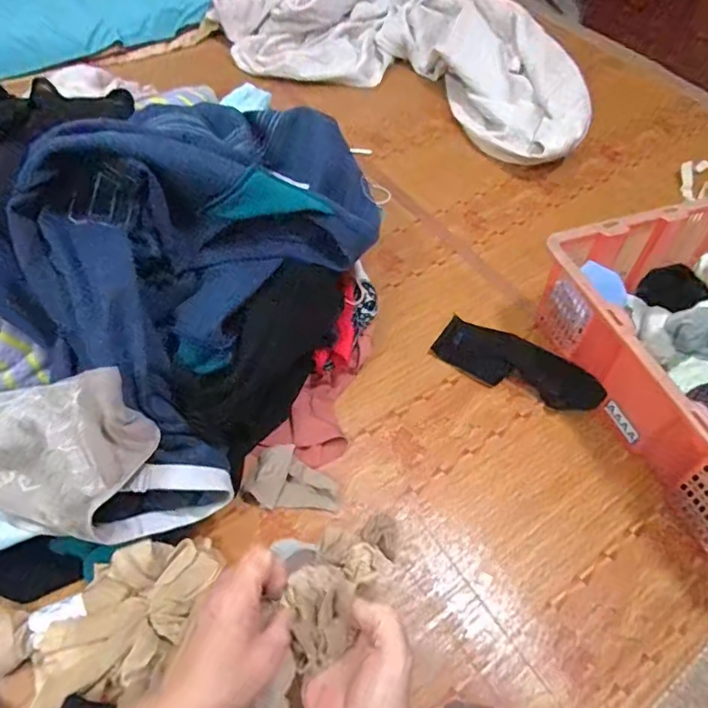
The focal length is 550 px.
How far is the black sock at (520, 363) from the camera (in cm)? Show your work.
Endpoints: (437, 338), (605, 398)
Actual size ≈ 26.3 cm
Apparent size = √((605 − 437)² + (398 − 338)²) = 178 px
Distance = focal length × actual size ÷ apparent size = 550 × 26.3 ÷ 178 = 81.3 cm
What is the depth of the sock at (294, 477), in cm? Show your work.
Endpoints: (240, 489), (339, 492)
Actual size ≈ 12.3 cm
Apparent size = √((339 − 240)² + (492 − 489)²) = 99 px
Distance = focal length × actual size ÷ apparent size = 550 × 12.3 ÷ 99 = 68.3 cm
